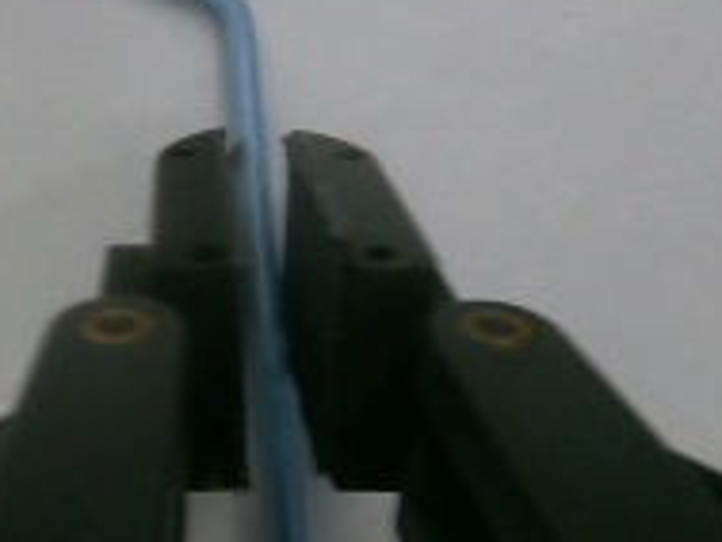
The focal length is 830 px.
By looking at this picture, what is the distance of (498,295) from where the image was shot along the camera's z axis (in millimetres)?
116

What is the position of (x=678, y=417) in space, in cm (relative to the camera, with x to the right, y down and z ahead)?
(4.1, 2.0, 11.9)

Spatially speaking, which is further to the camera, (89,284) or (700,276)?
(700,276)

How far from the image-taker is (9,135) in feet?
0.336

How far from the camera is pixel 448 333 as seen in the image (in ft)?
0.235

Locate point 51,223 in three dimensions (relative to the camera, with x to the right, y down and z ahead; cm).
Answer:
(-4.0, -0.6, 10.1)

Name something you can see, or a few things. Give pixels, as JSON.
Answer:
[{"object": "hanger wire", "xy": [242, 70]}]

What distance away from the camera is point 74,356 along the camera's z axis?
0.062m

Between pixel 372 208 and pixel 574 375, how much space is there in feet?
0.083

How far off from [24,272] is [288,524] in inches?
1.78

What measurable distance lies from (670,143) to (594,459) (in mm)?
81

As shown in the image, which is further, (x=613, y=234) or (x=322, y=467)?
(x=613, y=234)

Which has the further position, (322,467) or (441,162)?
(441,162)

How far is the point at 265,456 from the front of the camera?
0.336ft

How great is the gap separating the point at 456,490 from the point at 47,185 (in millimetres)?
65

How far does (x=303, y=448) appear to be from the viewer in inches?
4.09

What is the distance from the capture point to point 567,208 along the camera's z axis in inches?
4.79

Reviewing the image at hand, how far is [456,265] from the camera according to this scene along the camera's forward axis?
11.5 centimetres
